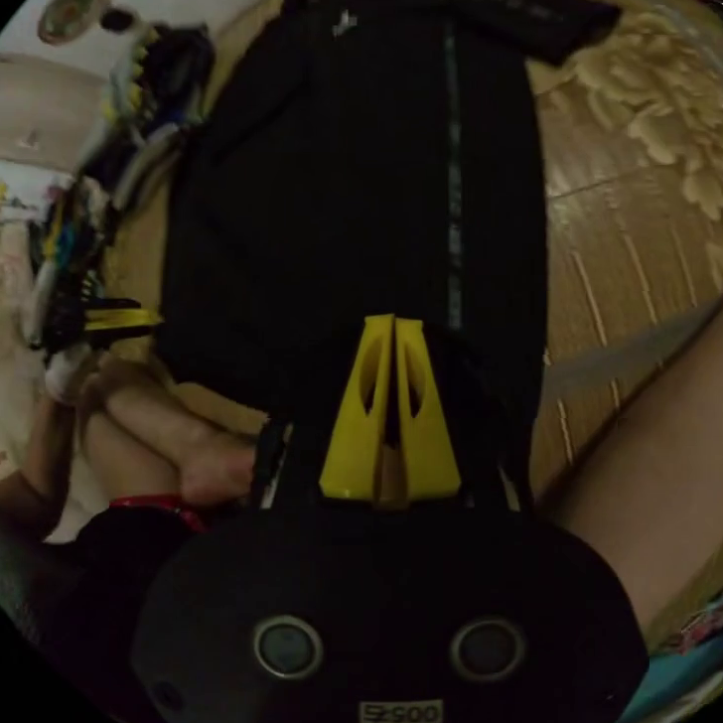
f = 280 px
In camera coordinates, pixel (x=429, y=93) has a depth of 8 in.
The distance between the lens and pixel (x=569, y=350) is 7 in.
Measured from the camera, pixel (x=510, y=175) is 7 in away.
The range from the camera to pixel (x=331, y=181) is 10 in.
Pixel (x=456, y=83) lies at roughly 7 in from the camera.
